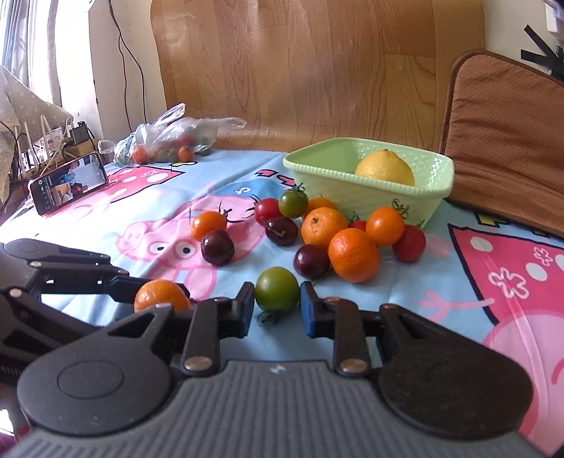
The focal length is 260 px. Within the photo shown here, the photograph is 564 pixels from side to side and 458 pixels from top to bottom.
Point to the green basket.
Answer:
[434,183]

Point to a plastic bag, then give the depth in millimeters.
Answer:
[169, 137], 473 millimeters

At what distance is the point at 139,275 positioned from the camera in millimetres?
196

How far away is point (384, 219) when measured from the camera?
178 millimetres

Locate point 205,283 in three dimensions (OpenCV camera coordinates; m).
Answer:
(-0.052, 0.043, 0.188)

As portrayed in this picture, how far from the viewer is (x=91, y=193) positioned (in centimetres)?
39.4

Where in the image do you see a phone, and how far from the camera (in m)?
[69, 183], 0.371 m

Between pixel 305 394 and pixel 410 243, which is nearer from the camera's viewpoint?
pixel 305 394

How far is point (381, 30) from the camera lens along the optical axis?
1.008ft

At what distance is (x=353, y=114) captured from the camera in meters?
0.430

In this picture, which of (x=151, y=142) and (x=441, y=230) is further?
(x=151, y=142)

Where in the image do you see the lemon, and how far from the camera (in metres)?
(385, 168), 0.226 metres

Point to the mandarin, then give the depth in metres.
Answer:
[160,295], 0.118 metres

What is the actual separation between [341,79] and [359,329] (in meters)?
0.447

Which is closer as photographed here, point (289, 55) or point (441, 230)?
point (441, 230)

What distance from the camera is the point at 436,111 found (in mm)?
348

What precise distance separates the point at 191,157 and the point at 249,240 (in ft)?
1.078

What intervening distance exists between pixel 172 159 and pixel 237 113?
0.186m

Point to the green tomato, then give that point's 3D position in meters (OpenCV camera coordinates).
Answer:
(277, 290), at (0.001, 0.033, 0.133)

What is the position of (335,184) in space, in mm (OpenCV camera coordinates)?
(54, -37, 228)

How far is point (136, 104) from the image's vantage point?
68.3 cm

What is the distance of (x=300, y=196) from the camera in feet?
0.733

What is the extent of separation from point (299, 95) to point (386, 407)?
0.509m
